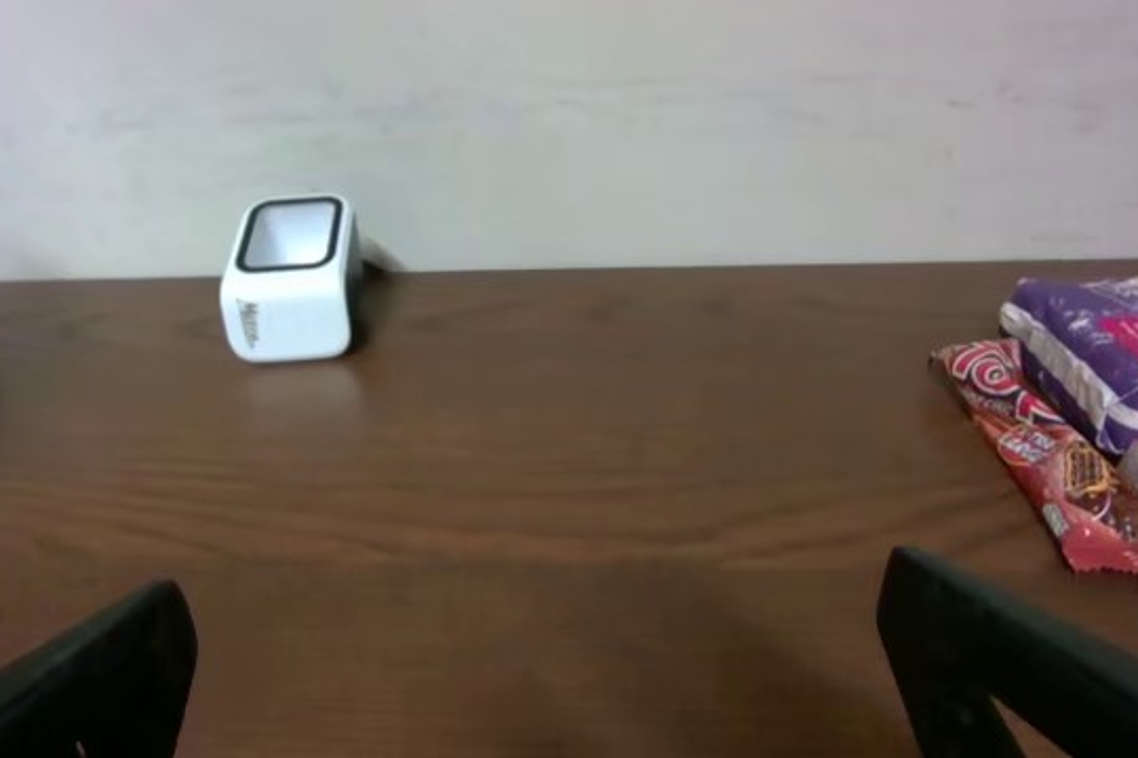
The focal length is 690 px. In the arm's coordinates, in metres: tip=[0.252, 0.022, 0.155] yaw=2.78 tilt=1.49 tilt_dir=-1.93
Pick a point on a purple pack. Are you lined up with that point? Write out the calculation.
Purple pack: at (1105, 333)
Spot straight below the gripper: below the image
Gap right in the image ≈ 0.302 m
Gap up in the image ≈ 0.253 m
Image right, in the arm's axes = (cos(yaw), sin(yaw)) = (cos(2.78), sin(2.78)) = (-0.935, 0.354)
Image up, in the arm's axes = (-sin(yaw), cos(yaw)) = (-0.354, -0.935)
Move = gap right * image right + gap up * image up = 0.302 * (-0.935, 0.354) + 0.253 * (-0.354, -0.935) = (-0.372, -0.130) m
Goal = tip + move = (0.252, 0.022) + (-0.372, -0.130) = (-0.120, -0.108) m
Length of the move = sqrt((-0.372)^2 + (-0.130)^2) = 0.394 m
Lined up (within 0.02 m)? 0.394 >= 0.02, so no
